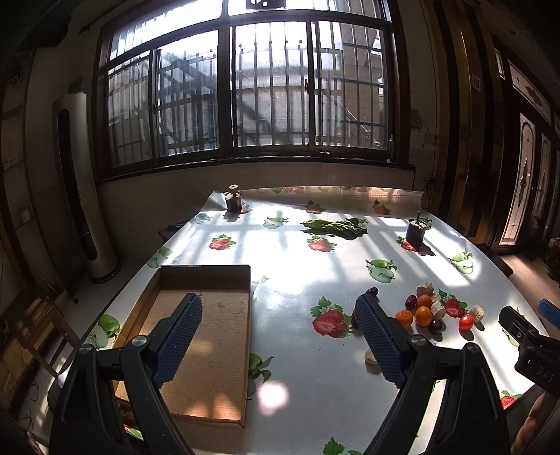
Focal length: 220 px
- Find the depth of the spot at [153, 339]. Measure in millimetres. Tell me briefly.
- The spot at [153, 339] appears at a camera distance of 66 mm.
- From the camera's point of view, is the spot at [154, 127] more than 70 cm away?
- Yes
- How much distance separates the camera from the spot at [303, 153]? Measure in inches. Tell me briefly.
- The range from the camera to the spot at [303, 153] is 55 in.
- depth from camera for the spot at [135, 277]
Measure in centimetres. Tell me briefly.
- The z-distance from the camera to the spot at [135, 277] is 38 cm.
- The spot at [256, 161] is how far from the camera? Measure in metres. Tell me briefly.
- From where the picture was taken, the spot at [256, 161] is about 1.35 m away.
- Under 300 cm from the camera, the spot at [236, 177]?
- Yes
